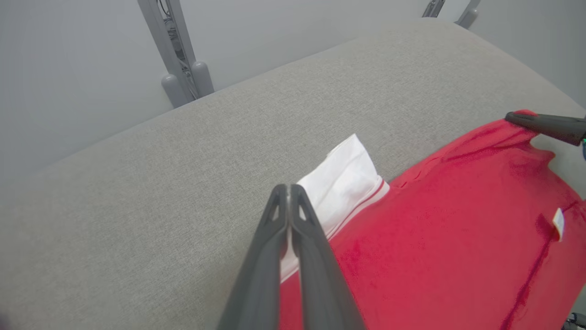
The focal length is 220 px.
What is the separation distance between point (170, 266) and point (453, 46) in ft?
1.866

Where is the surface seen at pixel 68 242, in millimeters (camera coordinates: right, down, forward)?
(-215, 64, 207)

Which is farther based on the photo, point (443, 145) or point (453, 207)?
point (443, 145)

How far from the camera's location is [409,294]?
0.643 feet

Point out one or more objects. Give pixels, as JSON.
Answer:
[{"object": "sleeve", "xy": [347, 176]}]

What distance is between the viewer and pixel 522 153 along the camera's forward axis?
27.6cm

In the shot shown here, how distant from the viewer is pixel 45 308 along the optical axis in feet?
0.587

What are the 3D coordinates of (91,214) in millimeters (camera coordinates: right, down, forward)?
(-204, 39, 221)

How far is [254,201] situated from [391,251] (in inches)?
5.57

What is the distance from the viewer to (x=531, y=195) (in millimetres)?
249

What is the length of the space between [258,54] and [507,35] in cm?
94.4

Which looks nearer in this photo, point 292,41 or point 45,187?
point 45,187

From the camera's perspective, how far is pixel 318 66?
358 millimetres

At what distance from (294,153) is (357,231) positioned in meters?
0.110

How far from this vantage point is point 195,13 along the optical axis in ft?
1.464

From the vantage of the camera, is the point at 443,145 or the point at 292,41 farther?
the point at 292,41

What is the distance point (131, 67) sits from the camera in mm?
441

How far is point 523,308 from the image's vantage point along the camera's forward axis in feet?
0.633
